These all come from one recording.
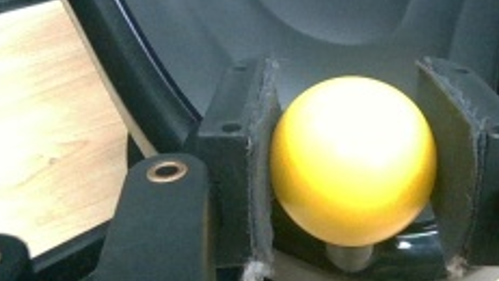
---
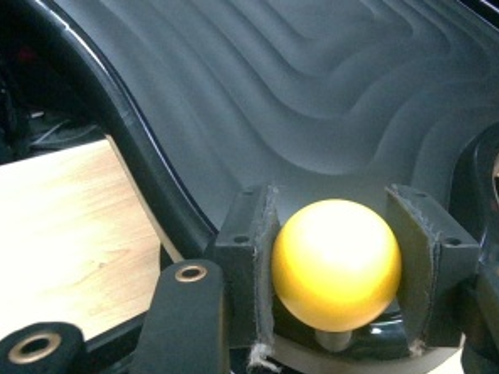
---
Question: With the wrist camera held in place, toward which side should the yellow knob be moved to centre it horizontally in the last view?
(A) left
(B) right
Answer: A

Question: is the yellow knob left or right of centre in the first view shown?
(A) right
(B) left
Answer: A

